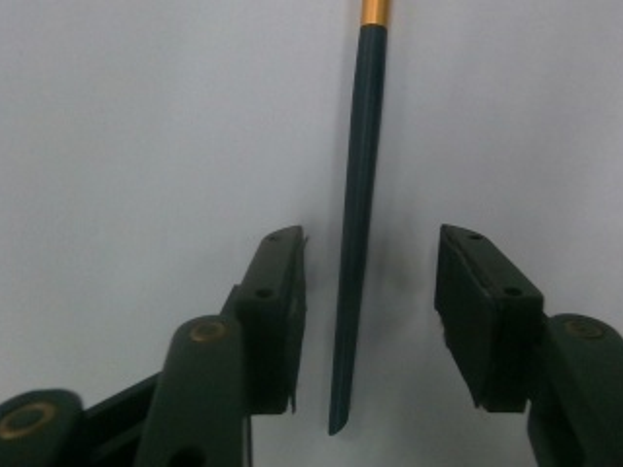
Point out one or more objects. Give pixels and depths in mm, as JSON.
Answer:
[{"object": "handle", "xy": [359, 203], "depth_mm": 115}]

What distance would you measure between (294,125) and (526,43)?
6.9 cm

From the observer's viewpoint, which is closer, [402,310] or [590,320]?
[590,320]

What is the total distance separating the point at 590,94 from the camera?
115 millimetres

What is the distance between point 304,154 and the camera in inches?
4.65

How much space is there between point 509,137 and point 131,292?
115mm

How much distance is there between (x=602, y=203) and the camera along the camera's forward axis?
116mm

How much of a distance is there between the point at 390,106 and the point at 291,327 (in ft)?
0.23

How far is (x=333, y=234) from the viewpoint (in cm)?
11.9

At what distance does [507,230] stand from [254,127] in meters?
0.08

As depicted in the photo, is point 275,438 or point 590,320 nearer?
point 590,320

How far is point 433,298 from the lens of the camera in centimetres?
11.9

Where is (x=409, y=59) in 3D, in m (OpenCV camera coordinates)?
(0.027, -0.048, 0.116)

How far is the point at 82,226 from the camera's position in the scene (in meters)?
0.12

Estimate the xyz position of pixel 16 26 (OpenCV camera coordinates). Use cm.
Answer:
(-8.1, -5.7, 11.9)

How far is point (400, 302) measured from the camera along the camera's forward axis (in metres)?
0.12

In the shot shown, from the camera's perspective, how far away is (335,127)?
0.386 ft
